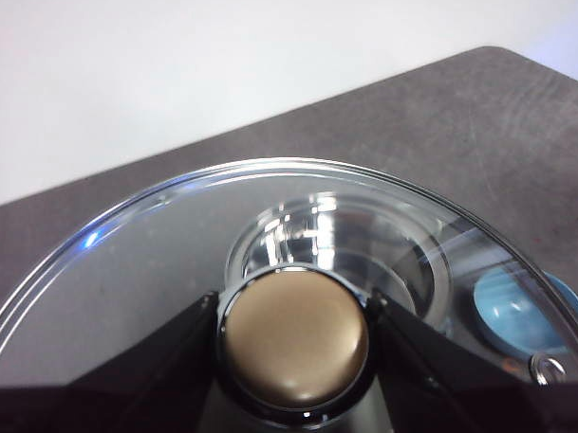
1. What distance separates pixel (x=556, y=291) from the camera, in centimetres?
Roughly 17.0cm.
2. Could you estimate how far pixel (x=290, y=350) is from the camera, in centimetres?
Roughly 10.1cm.
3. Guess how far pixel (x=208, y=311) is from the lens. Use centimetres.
Roughly 11.4cm.
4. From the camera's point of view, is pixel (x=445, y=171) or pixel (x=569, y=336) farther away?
Pixel (x=445, y=171).
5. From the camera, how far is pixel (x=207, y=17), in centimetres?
Roughly 75.3cm.
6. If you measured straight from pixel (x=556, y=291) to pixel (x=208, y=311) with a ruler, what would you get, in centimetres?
Roughly 13.9cm.
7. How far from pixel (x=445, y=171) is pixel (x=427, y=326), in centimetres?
Roughly 70.7cm.
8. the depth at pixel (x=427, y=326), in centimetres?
Roughly 10.4cm.
